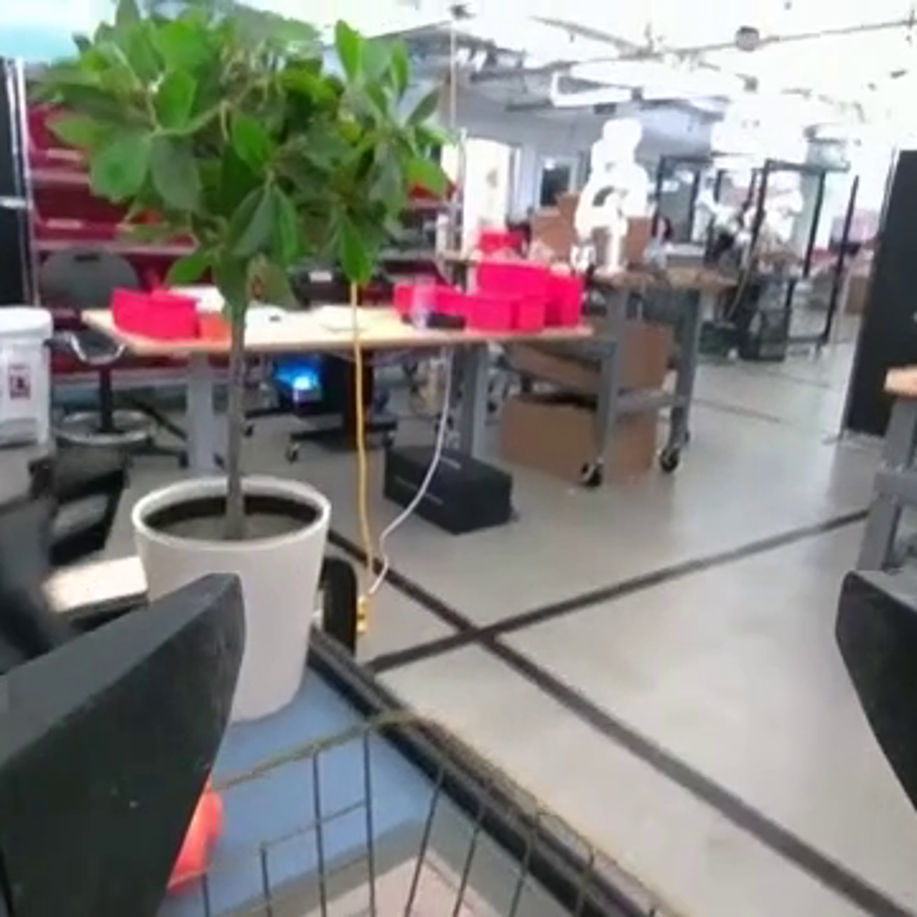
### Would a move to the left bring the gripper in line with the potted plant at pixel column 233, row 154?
Yes.

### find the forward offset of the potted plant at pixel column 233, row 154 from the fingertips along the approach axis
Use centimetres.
36.4

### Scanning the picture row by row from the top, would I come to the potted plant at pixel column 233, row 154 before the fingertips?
Yes.

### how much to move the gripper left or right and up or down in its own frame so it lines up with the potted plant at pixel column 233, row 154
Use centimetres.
13.1 to the left; 5.5 up

